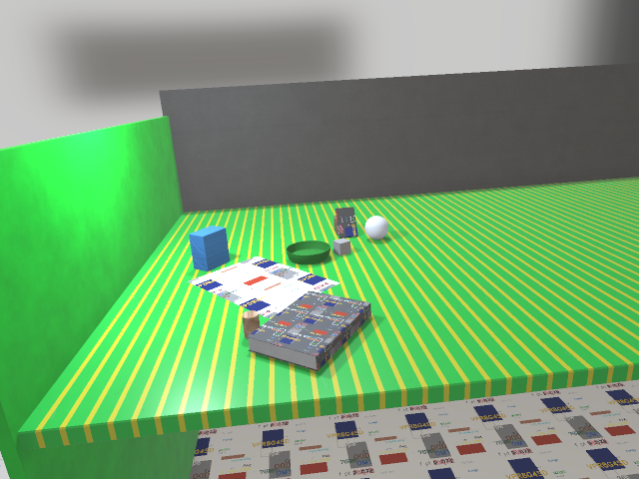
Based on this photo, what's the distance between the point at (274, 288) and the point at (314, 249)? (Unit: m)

0.241

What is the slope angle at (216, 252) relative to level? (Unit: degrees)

90

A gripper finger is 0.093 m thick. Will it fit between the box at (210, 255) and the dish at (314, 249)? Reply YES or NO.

YES

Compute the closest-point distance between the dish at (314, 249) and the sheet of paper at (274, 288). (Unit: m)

0.021

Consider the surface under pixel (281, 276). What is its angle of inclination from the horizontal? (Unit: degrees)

0

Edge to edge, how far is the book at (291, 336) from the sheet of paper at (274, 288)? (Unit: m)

0.015

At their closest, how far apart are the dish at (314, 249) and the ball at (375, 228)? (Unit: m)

0.140

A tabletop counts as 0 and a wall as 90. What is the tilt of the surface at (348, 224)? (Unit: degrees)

52

